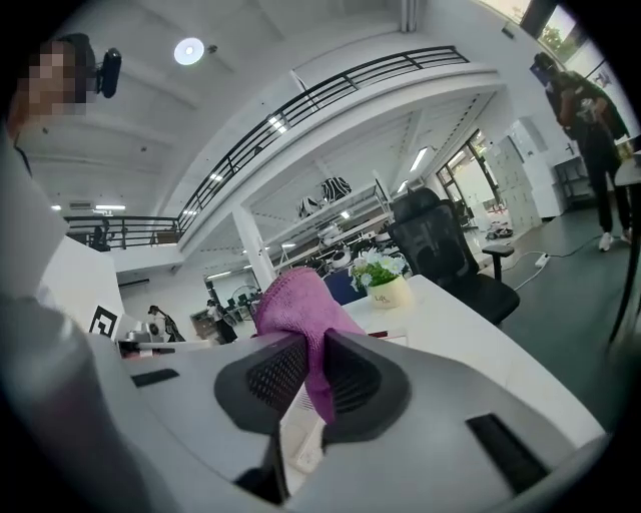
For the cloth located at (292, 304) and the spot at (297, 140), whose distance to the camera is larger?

The spot at (297, 140)

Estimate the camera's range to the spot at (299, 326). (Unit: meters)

0.095 meters

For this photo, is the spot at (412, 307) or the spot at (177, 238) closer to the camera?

The spot at (412, 307)

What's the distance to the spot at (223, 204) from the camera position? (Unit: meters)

2.399 meters

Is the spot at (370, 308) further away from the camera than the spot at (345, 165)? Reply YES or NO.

NO

